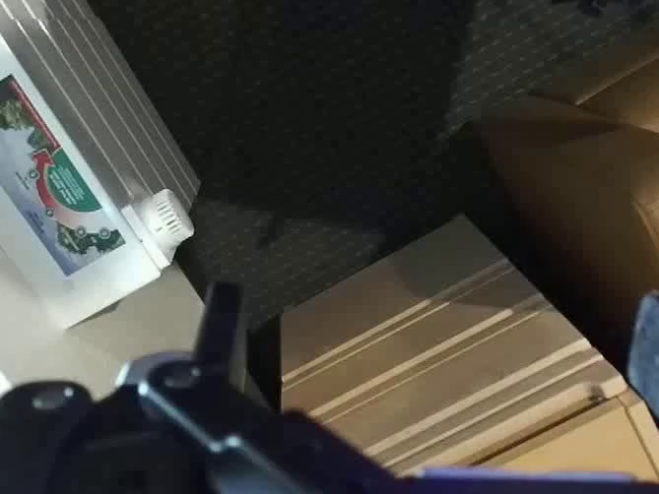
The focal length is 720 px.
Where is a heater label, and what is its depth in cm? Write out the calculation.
Pixel: (6, 131)
Edge pixels: (9, 196), (68, 156)
Apparent size = √((68 − 9)² + (196 − 156)²) = 71 px
Actual size ≈ 7.6 cm
Depth = focal length × actual size ÷ apparent size = 720 × 7.6 ÷ 71 = 77.1 cm
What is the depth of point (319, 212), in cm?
141.4
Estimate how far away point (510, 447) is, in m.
0.769
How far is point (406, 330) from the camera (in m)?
1.058
